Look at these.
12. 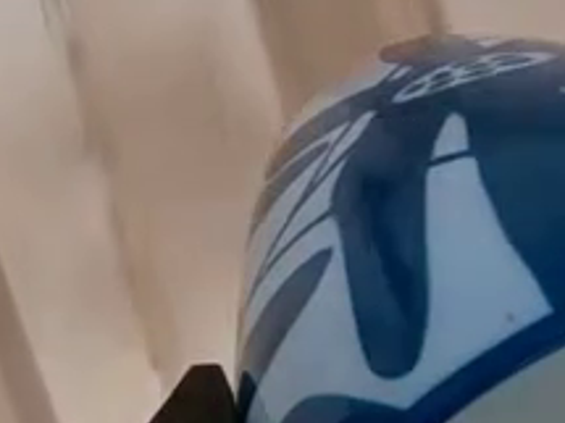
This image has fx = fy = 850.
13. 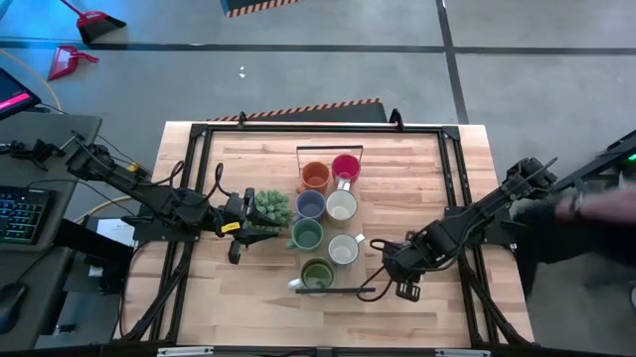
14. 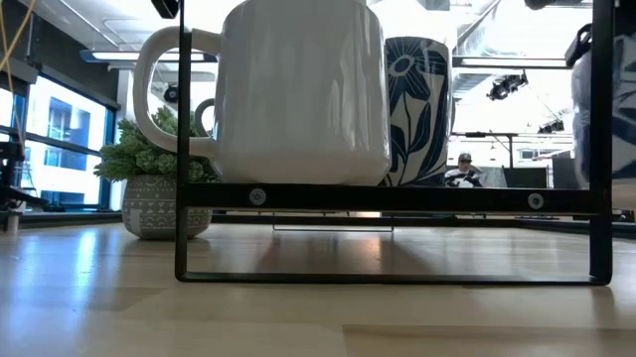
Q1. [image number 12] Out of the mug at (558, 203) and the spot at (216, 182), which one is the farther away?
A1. spot at (216, 182)

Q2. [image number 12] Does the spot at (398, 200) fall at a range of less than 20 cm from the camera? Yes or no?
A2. Yes.

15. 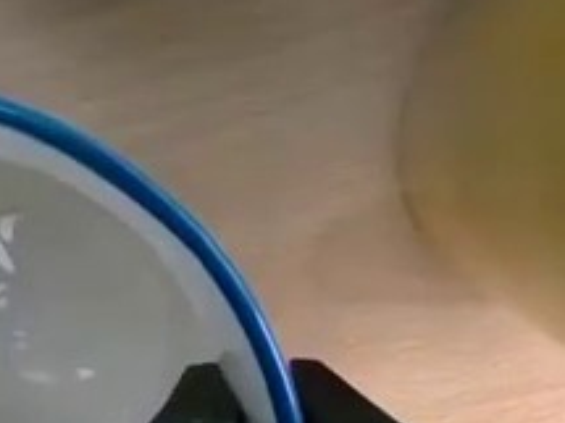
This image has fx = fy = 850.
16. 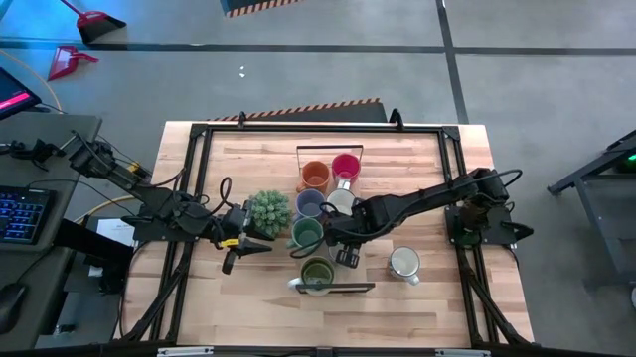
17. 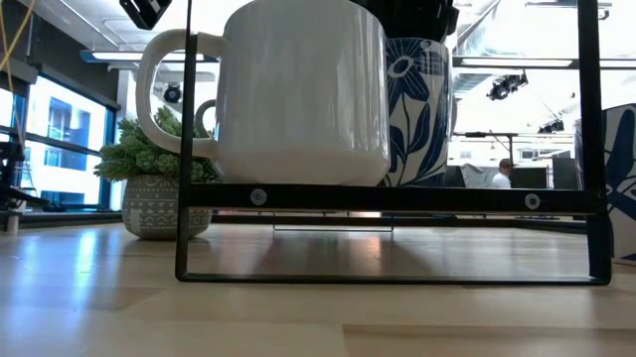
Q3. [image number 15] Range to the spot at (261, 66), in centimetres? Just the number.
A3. 18.9

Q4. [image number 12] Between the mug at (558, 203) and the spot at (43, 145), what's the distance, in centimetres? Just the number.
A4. 17.4

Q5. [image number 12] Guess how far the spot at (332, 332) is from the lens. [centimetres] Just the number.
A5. 8.0

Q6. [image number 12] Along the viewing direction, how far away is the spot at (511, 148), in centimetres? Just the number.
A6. 8.6

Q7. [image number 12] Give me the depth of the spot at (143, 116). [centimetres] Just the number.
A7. 22.0

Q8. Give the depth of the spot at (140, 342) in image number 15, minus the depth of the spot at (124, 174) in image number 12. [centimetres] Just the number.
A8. -8.7

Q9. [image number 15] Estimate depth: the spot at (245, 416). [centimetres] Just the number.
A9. 8.7

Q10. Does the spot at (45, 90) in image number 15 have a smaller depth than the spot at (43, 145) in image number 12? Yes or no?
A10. Yes.

